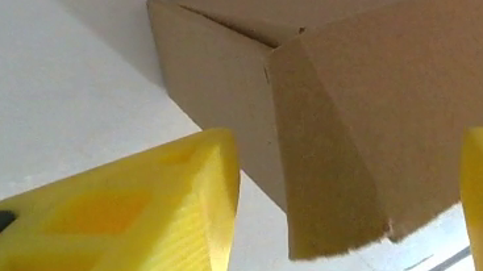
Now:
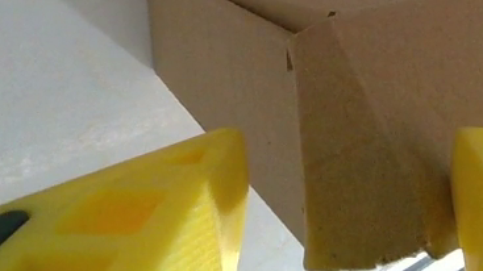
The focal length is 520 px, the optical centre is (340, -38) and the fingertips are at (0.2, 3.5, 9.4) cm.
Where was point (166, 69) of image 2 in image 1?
[173, 79]
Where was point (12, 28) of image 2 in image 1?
[22, 40]
